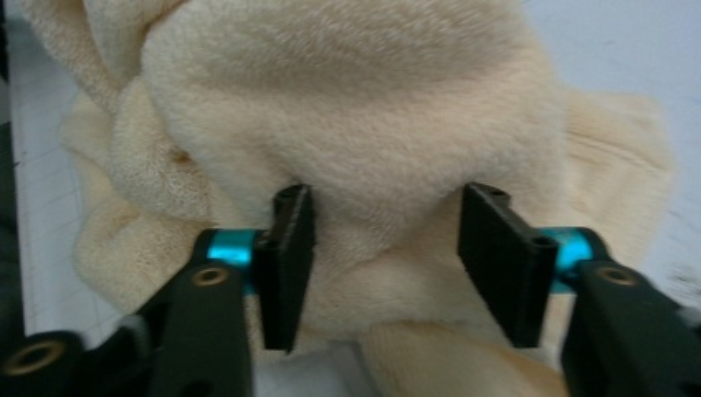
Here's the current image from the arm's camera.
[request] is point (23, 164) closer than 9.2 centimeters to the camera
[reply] no
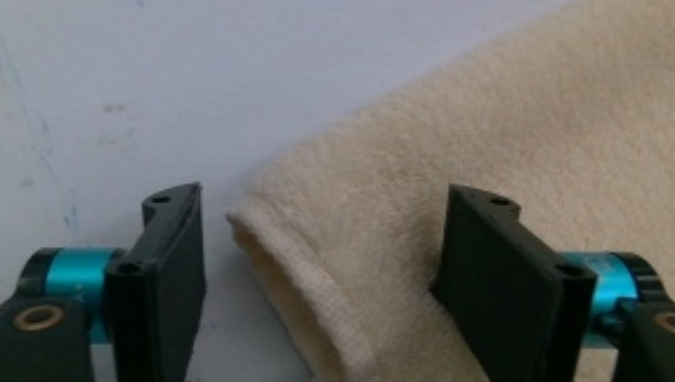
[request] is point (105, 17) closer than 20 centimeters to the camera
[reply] yes
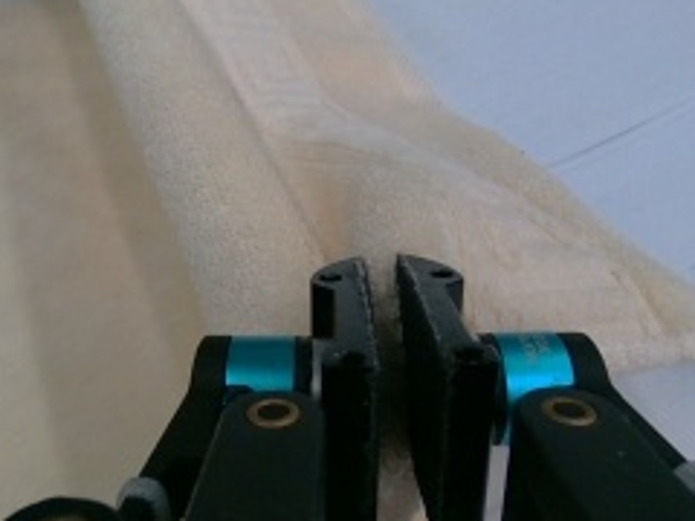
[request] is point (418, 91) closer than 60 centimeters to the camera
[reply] yes
